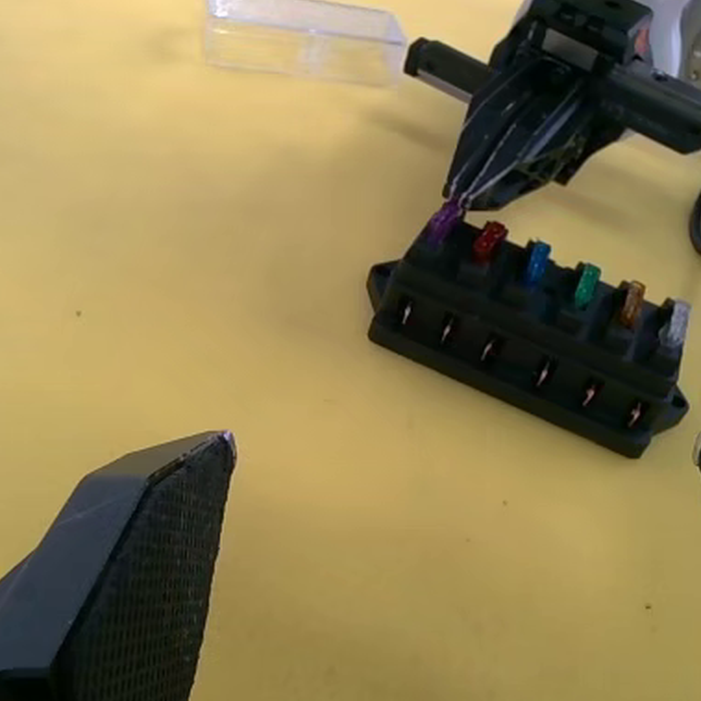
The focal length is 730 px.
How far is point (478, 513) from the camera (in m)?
0.208
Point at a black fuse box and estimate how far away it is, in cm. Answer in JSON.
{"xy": [498, 320], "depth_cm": 22.5}
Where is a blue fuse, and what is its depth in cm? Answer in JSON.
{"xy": [539, 250], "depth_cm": 22.9}
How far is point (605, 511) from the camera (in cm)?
21.7
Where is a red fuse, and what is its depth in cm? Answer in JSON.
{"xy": [494, 232], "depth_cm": 22.8}
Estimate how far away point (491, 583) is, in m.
0.193
